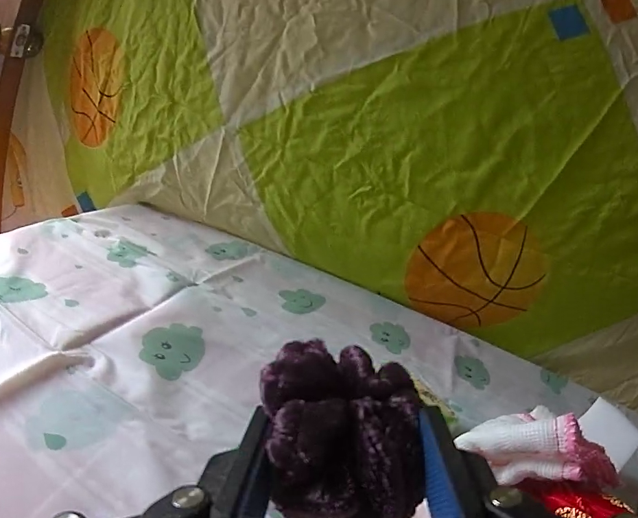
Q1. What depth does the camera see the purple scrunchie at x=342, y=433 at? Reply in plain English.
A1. The camera sees the purple scrunchie at x=342, y=433 at a depth of 4.0in.

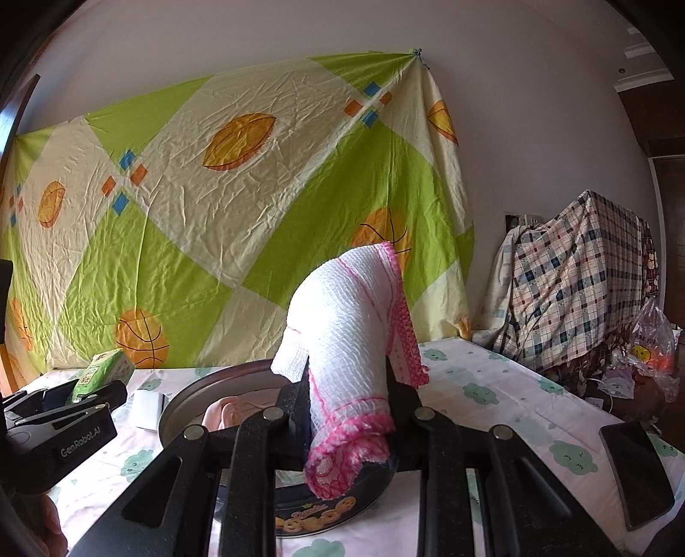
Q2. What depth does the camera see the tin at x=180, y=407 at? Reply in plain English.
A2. The camera sees the tin at x=180, y=407 at a depth of 10.3in.

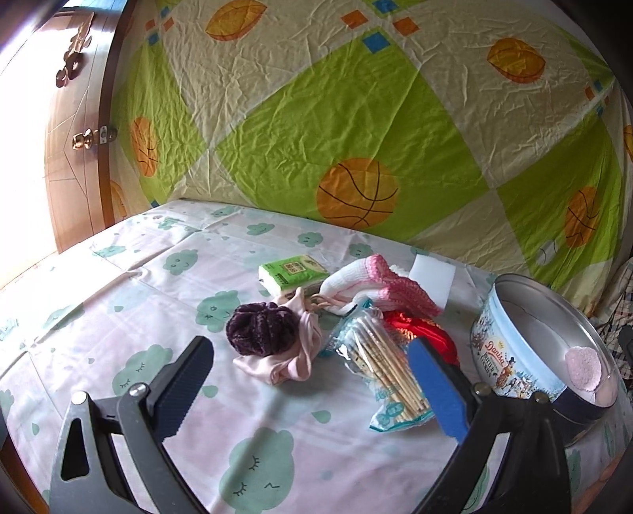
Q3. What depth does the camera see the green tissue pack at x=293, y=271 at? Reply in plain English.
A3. The camera sees the green tissue pack at x=293, y=271 at a depth of 10.7in.

